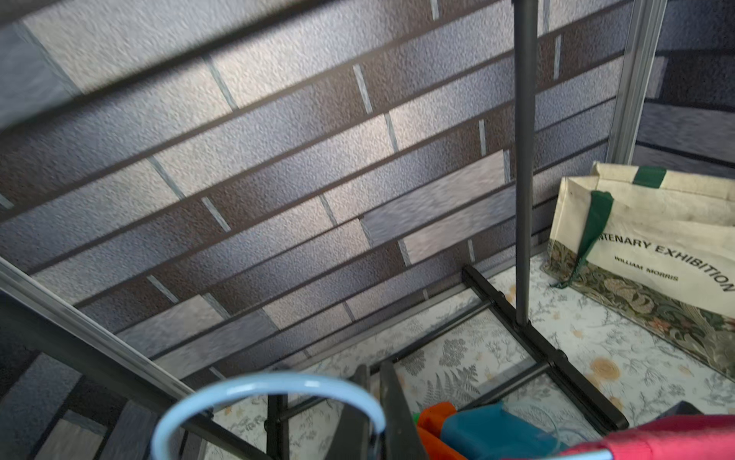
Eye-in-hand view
From this vantage point, how far off is pixel x=285, y=341? Answer in millimeters. Leave out the unit.
Answer:
659
Which sits closer to the camera, pixel x=267, y=444 or pixel x=200, y=360, in this frame?
Answer:
pixel x=267, y=444
distance pixel x=161, y=64 and pixel x=320, y=291
Answer in millimeters. Leave out the unit.
Answer:
472
Please give distance of pixel x=264, y=123 from pixel x=200, y=360. Answer in millimeters. Leave out the unit.
Answer:
544
Pixel x=320, y=291 and pixel x=264, y=123: which of them is farther from the lens?
Answer:
pixel x=320, y=291
From where this photo was taken, how far away is pixel x=161, y=64? Answer in millimeters. Leave out the unit.
Answer:
361
Find the distance between pixel x=208, y=117 and the camera. Answer in millimeters. Leave out the unit.
Answer:
404
